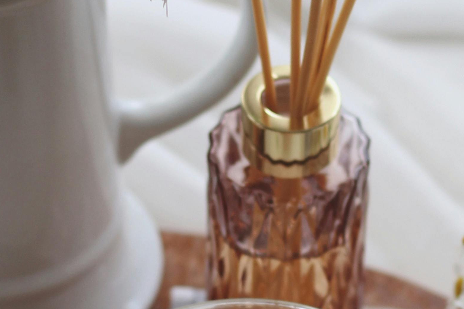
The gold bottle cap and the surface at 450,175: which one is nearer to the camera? The gold bottle cap.
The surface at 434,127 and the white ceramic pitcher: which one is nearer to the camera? The white ceramic pitcher.
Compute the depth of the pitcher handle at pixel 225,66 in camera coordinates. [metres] About 0.656 meters.
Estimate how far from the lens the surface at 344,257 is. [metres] About 0.652 meters.
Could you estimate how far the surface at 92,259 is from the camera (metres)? About 0.666 meters.
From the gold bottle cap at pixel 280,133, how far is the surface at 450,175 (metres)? About 0.249 meters.
